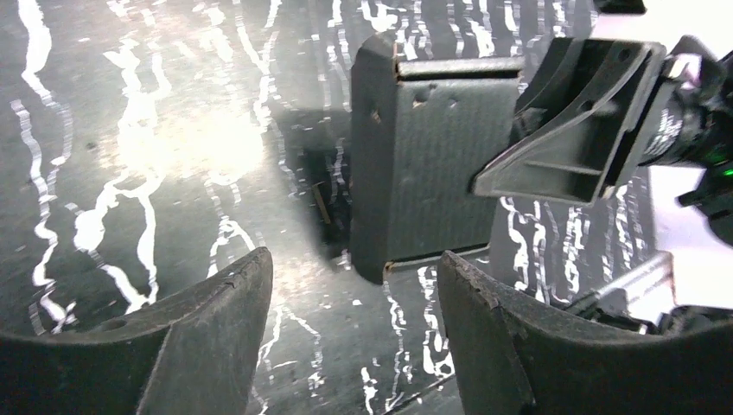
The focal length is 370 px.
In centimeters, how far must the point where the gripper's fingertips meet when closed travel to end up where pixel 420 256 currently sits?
11.5

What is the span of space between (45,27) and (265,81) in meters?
0.115

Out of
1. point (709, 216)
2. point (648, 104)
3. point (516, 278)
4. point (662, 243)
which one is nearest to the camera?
point (648, 104)

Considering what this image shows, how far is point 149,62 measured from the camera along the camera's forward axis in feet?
0.695

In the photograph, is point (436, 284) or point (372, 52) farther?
point (436, 284)

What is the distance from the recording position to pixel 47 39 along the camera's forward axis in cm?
18.7

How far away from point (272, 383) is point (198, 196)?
13.3 centimetres

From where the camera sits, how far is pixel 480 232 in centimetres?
25.9

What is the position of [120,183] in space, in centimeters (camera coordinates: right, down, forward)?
(-13.2, -1.5, 20.4)

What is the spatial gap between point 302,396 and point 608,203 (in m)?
0.492

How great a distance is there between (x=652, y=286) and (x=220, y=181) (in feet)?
2.272

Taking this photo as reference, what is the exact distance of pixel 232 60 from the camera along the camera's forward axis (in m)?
0.238

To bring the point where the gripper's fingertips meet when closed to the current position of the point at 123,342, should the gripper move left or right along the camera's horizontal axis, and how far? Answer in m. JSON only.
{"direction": "left", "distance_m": 0.034}

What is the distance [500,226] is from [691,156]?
6.50 inches

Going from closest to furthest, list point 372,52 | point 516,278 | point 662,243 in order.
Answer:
point 372,52 < point 516,278 < point 662,243

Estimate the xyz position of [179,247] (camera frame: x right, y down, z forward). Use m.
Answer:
(-0.107, 0.022, 0.220)

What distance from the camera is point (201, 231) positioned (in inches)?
8.94

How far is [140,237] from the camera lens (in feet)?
0.686

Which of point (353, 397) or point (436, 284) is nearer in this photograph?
point (353, 397)

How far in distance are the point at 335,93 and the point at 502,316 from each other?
9.12 inches

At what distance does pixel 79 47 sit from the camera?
194 mm

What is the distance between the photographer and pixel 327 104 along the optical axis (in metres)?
0.276

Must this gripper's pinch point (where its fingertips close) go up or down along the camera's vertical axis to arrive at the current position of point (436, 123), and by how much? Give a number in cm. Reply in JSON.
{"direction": "up", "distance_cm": 6.7}

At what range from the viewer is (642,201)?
1.958 feet

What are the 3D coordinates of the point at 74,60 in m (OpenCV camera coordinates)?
(-0.149, -0.079, 0.193)

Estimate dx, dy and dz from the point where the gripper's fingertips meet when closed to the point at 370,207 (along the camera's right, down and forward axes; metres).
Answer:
(0.009, -0.020, 0.088)

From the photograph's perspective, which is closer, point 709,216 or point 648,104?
point 648,104
